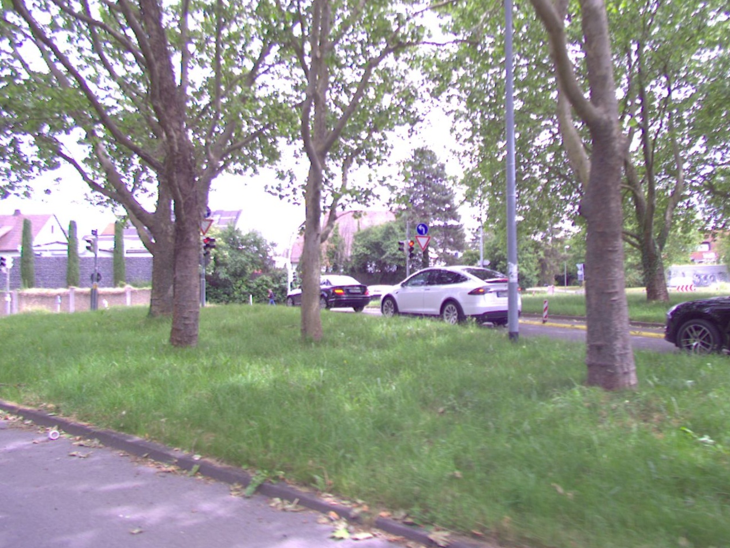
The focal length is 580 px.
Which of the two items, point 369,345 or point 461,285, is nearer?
point 369,345

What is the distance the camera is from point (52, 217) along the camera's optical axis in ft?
269

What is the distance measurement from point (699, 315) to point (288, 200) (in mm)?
8795

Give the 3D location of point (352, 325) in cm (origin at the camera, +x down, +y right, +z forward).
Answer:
(111, -27, 1291)

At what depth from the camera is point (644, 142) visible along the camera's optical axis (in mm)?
26655

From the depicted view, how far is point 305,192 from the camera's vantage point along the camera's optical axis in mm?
13375

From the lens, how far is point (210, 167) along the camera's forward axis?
10629 mm

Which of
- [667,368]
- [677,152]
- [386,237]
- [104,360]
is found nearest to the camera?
[667,368]

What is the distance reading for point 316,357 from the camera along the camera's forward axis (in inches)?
363

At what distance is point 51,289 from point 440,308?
148 ft

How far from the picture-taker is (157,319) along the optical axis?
16061 millimetres

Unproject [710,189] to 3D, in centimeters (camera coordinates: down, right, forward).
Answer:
(-441, 1844, 2933)

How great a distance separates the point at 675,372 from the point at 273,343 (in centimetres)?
700

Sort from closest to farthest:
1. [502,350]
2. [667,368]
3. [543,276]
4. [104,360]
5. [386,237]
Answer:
1. [667,368]
2. [104,360]
3. [502,350]
4. [386,237]
5. [543,276]

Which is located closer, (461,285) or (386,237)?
(461,285)

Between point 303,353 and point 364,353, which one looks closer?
point 364,353

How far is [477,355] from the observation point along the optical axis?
9279mm

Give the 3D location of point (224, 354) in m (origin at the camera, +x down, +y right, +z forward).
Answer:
(1.31, -2.32, 9.89)

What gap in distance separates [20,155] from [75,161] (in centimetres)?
144

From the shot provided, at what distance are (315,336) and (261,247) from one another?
1584 inches

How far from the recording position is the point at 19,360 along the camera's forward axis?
8.95 metres

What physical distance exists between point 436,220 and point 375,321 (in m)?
44.5

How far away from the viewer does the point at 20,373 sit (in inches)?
318
